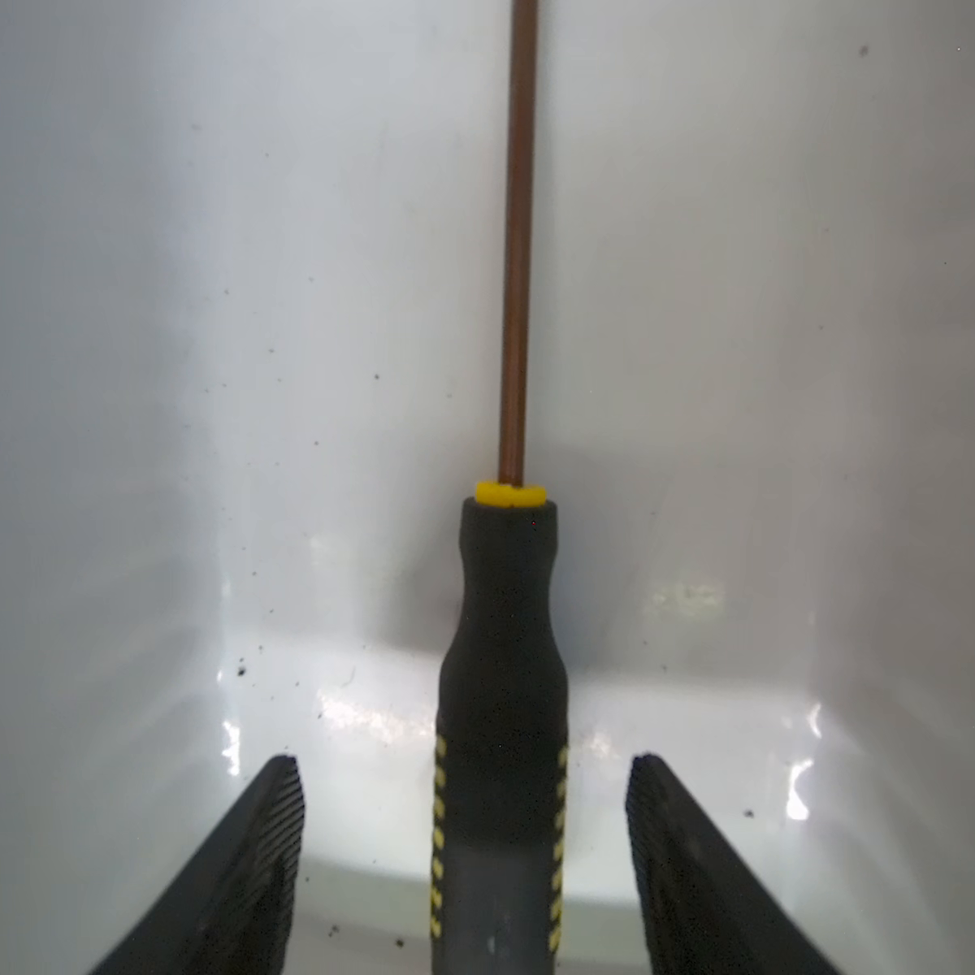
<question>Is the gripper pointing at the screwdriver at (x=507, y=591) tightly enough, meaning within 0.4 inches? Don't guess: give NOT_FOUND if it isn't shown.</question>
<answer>no</answer>
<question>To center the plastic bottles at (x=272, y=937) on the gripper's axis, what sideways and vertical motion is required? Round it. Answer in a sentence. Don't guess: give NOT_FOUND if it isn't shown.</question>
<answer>NOT_FOUND</answer>
